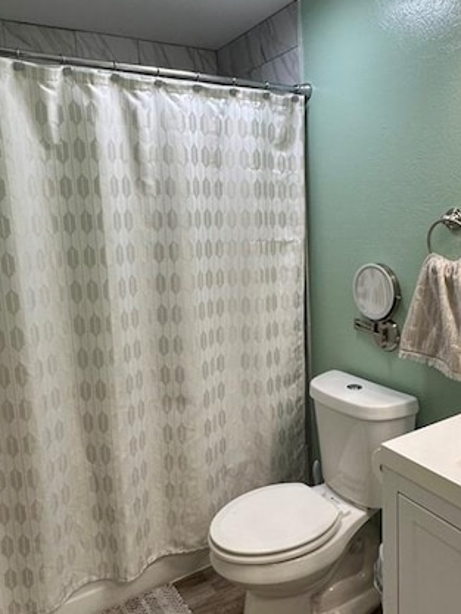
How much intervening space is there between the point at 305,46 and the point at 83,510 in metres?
1.98

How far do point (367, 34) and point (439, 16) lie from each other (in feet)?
1.01

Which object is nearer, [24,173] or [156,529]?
[24,173]

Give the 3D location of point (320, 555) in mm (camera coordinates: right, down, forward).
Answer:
(286, 765, 1619)

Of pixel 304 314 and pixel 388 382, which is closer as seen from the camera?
pixel 388 382

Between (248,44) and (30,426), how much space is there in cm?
190

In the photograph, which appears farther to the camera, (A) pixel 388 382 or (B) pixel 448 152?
(A) pixel 388 382

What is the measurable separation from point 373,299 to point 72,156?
1.16 metres

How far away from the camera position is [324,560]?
163cm

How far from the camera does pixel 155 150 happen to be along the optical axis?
184 centimetres

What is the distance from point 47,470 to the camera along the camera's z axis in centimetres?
181

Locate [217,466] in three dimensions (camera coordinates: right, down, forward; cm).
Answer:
(-4, 64, 214)

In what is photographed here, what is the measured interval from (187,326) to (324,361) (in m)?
0.64

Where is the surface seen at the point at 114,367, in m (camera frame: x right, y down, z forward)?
(-0.40, 0.21, 1.86)

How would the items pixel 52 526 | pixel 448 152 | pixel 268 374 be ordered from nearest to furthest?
pixel 448 152 < pixel 52 526 < pixel 268 374

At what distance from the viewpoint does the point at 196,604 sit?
6.65ft

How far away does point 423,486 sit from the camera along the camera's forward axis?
3.83 feet

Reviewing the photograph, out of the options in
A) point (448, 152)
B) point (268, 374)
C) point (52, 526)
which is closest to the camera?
point (448, 152)

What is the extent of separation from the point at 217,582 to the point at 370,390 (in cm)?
103

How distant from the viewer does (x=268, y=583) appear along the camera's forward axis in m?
1.56

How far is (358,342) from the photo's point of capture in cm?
199

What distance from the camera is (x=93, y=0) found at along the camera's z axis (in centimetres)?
199

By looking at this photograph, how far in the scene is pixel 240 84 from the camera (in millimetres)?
1943
